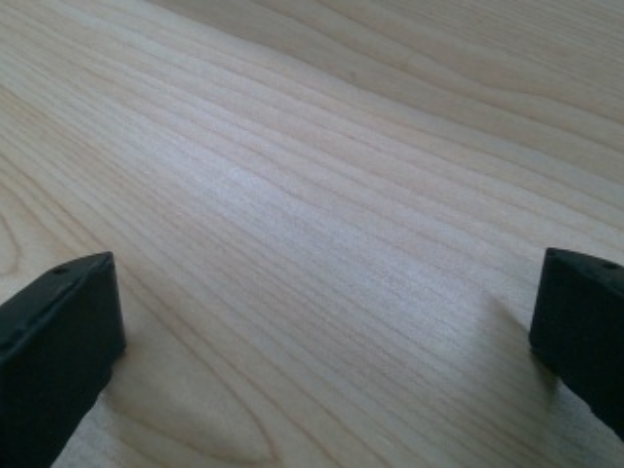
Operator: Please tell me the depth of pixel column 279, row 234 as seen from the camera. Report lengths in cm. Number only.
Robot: 11.2
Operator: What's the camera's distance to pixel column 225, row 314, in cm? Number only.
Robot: 10.2
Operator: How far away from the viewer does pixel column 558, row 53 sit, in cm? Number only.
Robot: 14.5
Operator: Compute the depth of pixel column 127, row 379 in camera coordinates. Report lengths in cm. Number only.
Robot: 9.4
